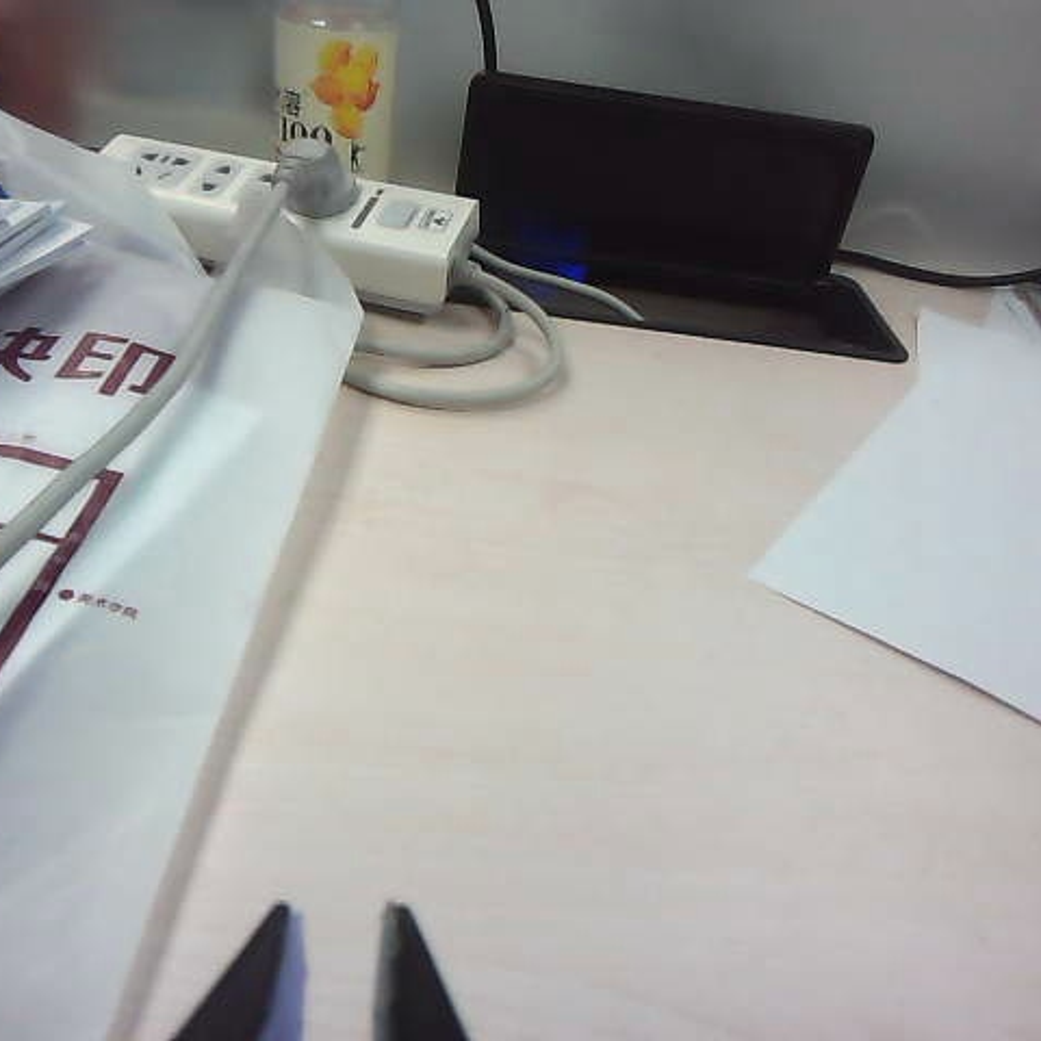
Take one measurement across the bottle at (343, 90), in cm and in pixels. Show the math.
True size: about 5.9 cm
Endpoints: (278, 90), (393, 90)
Apparent size = 393 - 278 = 115 px
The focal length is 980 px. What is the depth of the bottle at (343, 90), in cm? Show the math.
Distance = focal length * true size / apparent size = 980 * 5.9 / 115 = 50.3 cm
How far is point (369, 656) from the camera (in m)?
0.30
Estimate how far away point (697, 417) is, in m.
0.44
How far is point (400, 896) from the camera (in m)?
0.24
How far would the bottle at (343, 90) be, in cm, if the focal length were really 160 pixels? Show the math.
Distance = focal length * true size / apparent size = 160 * 5.9 / 115 = 8.2 cm
